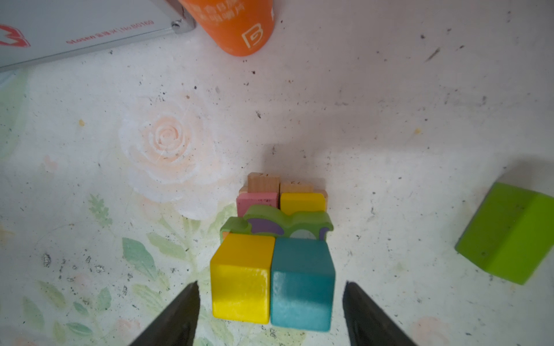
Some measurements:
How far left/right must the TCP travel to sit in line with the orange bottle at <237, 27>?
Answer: Left by 1.8 cm
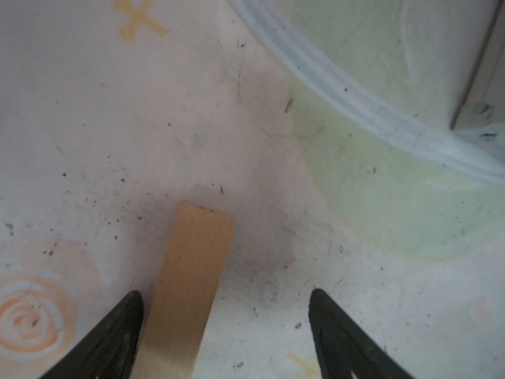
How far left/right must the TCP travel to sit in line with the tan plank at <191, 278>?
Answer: Left by 1.4 cm
